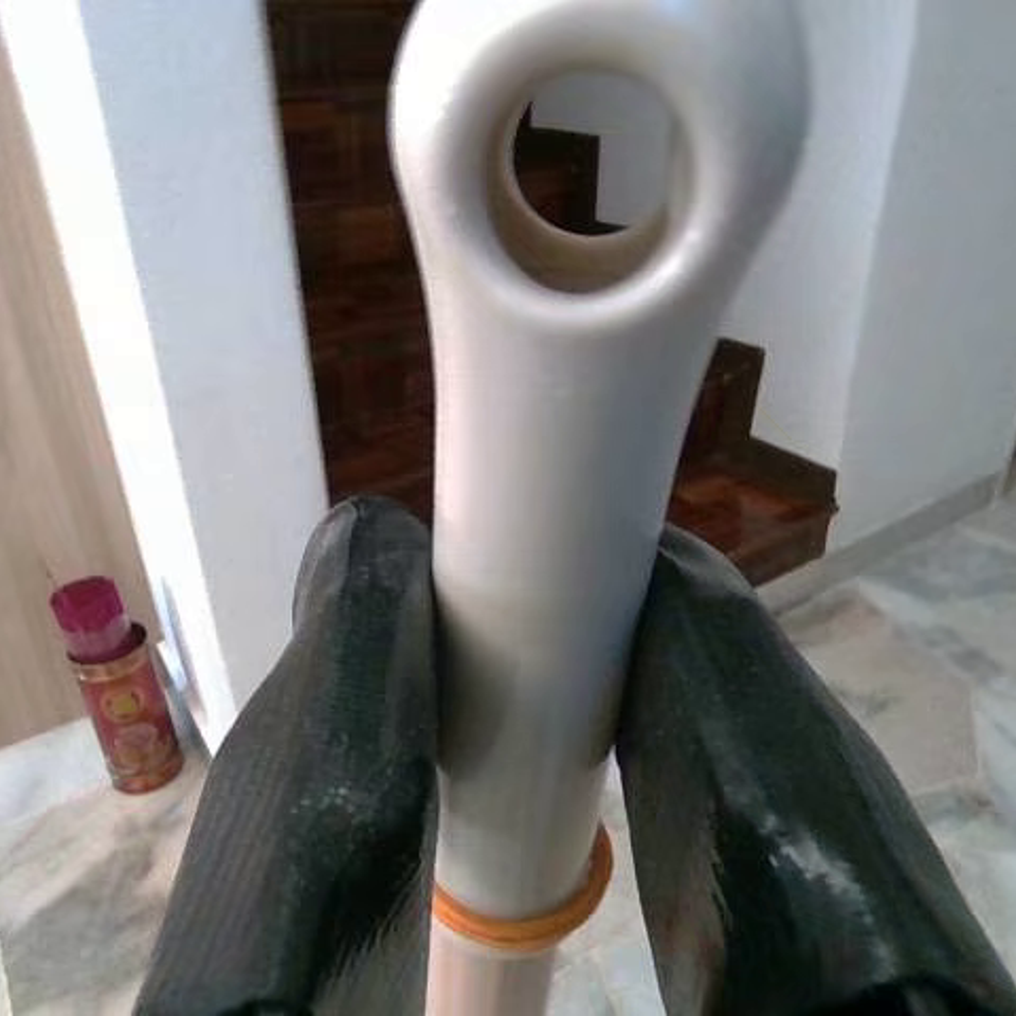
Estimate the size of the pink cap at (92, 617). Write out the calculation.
Real size ≈ 9.0 cm
Endpoints: (78, 583), (107, 654)
Apparent size = √((107 - 78)² + (654 - 583)²) = 77 px
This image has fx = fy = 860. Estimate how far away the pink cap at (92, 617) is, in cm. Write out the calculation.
Depth = focal length × real size / apparent size = 860 × 9.0 / 77 = 100.5 cm
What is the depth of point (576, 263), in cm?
6.3
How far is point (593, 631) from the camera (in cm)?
7.6
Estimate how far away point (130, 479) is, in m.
1.067
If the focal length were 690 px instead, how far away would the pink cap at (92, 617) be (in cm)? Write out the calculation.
Depth = focal length × real size / apparent size = 690 × 9.0 / 77 = 80.6 cm
